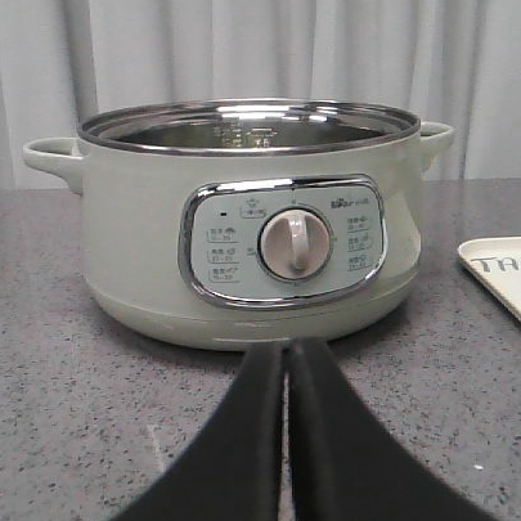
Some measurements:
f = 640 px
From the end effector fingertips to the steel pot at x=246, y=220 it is 0.225 meters.
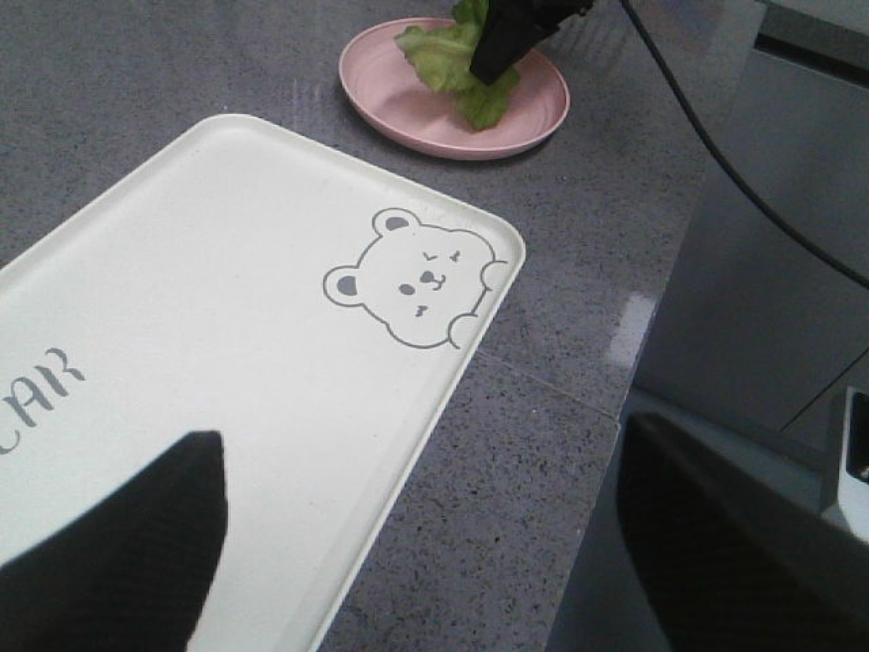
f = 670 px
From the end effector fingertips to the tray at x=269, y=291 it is 0.319 meters.
